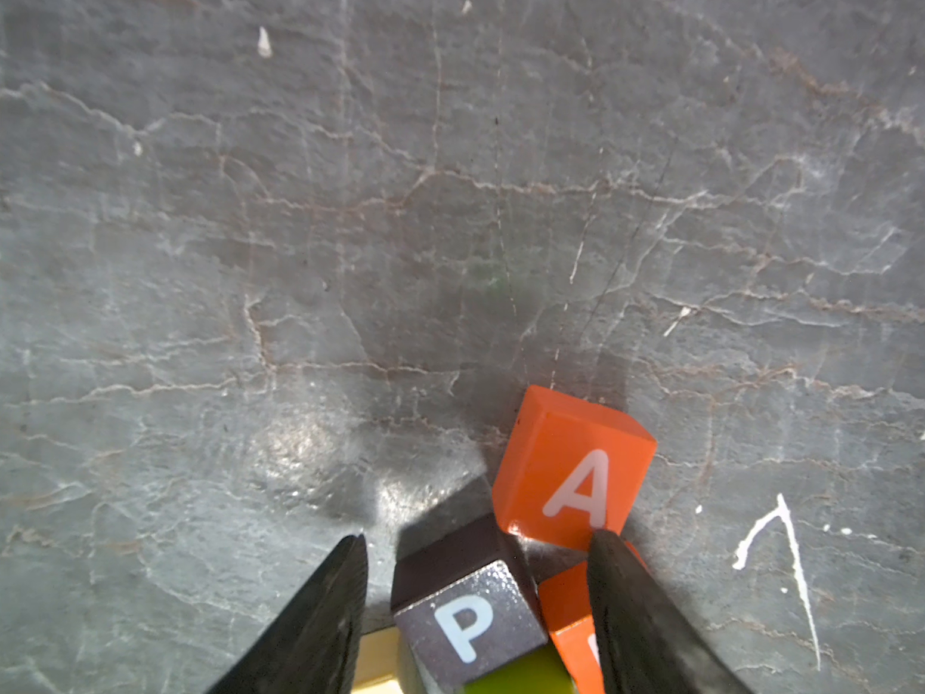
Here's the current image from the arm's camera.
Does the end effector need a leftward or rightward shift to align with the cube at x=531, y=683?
right
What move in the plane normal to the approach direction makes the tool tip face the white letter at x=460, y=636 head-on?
left by 0.4 centimetres, down by 1.9 centimetres
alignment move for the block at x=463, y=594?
left by 0.3 centimetres, down by 0.7 centimetres
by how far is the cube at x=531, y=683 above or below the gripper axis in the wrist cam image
down by 3.8 centimetres
